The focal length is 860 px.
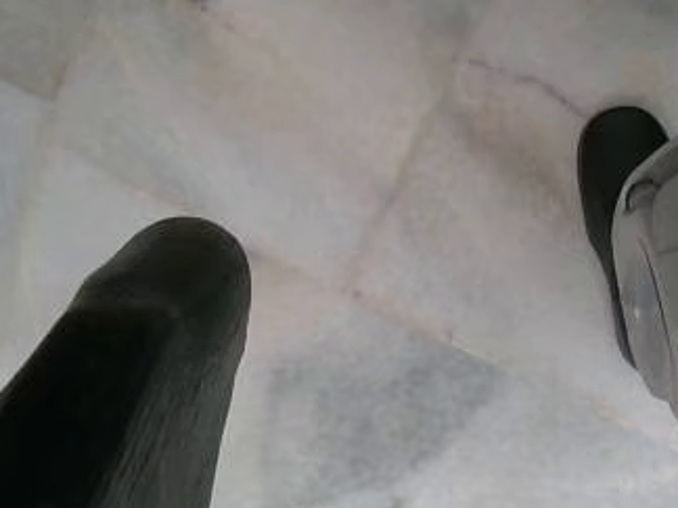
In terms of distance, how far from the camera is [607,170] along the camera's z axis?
554 mm

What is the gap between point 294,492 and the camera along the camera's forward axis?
66.7cm

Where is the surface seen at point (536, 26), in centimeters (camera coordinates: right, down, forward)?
(13.4, -15.6, 56.4)

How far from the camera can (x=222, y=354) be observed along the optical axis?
9.4cm

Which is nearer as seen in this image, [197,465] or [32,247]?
[197,465]

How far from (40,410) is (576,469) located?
0.594 meters

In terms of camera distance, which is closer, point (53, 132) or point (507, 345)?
point (507, 345)

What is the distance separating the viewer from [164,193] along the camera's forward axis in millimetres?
649

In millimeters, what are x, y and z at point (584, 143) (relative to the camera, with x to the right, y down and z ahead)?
(168, -76, 567)

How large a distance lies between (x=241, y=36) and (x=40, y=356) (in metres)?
0.565

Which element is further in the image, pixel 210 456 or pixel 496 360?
pixel 496 360

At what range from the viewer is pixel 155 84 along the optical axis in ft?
2.086

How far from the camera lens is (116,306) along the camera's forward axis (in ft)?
0.263

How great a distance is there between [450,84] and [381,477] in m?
0.295

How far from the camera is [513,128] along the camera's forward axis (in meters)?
0.580

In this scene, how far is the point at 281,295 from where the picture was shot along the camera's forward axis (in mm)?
642

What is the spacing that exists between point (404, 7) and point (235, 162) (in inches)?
6.50

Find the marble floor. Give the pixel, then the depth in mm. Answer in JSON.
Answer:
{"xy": [411, 32], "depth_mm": 585}
